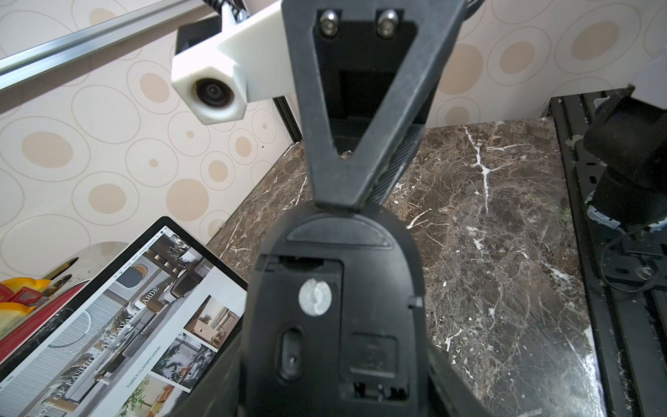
Query: How far back from the lens is the black wireless mouse @ (335, 307)?
Result: around 6.7 cm
Query: Which is nearer to us in this shot, the open silver-grey laptop @ (125, 325) or the spot at pixel (188, 143)?
Result: the open silver-grey laptop @ (125, 325)
Query: For this image, determine the depth of the spot at pixel (318, 137).
Result: around 7.9 cm
Query: Does the spot at pixel (480, 245) fall at a range of less than 70 cm from the camera? (yes/no)
Result: yes
Query: Can you tell how far the spot at pixel (386, 234) is from the camera?
Result: around 6.9 cm
